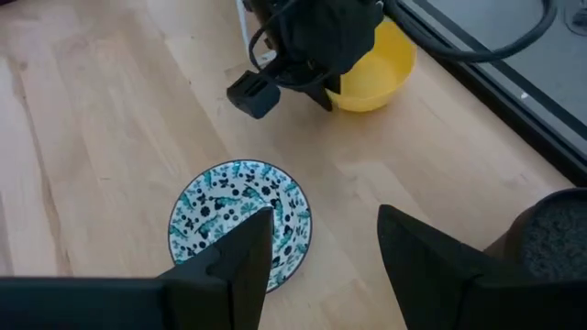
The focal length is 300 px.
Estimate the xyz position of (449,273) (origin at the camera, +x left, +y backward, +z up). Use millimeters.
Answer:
(-34, -64, -23)

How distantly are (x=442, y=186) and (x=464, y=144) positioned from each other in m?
0.064

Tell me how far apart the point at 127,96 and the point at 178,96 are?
0.067m

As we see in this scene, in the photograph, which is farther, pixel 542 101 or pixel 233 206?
pixel 542 101

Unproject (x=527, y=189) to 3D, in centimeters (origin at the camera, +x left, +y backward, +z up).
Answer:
(-25.0, -31.6, -2.3)

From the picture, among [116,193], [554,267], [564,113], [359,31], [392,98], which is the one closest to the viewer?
[554,267]

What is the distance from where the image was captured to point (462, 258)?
6.7cm

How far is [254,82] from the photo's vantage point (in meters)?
0.274

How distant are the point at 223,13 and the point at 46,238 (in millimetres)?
370

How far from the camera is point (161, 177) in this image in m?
0.328

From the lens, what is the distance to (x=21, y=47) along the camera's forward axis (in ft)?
1.383

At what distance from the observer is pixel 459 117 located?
35.8cm

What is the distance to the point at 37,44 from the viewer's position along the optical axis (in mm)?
424

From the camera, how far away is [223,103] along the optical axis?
37.2 cm

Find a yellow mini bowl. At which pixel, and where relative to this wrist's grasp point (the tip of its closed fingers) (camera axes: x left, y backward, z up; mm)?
[372,74], offset (-89, -268, 136)

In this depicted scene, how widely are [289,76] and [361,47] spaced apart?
71mm

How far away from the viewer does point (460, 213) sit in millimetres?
305

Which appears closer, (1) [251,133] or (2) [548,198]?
(2) [548,198]
